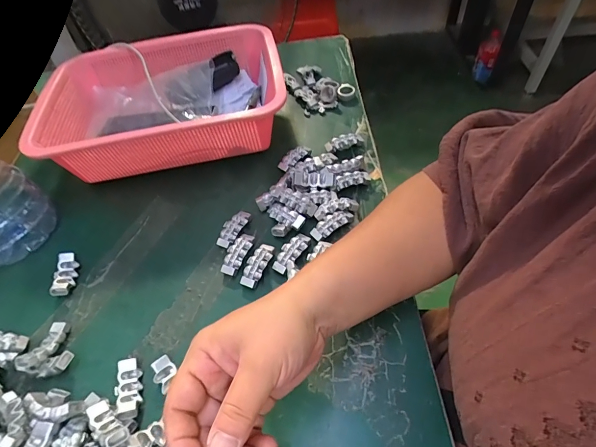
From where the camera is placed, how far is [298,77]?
0.536 m

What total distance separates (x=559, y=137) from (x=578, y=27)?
2171 millimetres

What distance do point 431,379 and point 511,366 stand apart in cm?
10.3

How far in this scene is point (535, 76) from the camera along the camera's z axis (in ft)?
5.623

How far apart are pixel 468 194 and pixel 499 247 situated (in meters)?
0.068

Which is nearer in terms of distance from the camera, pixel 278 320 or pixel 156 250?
pixel 278 320

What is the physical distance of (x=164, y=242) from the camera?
0.397 m

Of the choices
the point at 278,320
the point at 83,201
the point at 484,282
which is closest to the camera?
the point at 278,320

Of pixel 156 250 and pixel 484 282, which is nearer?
pixel 484 282

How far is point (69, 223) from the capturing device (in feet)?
1.384

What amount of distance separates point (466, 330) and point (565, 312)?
0.250 feet

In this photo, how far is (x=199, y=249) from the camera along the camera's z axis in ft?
1.250

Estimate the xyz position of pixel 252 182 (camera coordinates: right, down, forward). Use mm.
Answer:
(-57, -52, 449)

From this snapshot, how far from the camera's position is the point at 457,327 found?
10.35 inches

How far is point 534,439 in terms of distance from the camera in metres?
0.172

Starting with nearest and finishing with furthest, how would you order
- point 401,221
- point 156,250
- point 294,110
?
point 401,221 → point 156,250 → point 294,110

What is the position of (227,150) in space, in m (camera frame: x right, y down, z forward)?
(-0.087, -0.090, 0.442)

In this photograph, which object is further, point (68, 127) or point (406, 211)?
point (68, 127)

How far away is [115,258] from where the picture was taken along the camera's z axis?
1.271ft

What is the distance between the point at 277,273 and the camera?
349mm

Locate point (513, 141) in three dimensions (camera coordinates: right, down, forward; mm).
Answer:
(159, -60, 264)

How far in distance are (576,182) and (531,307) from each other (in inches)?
2.75

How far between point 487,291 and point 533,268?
4.5 cm
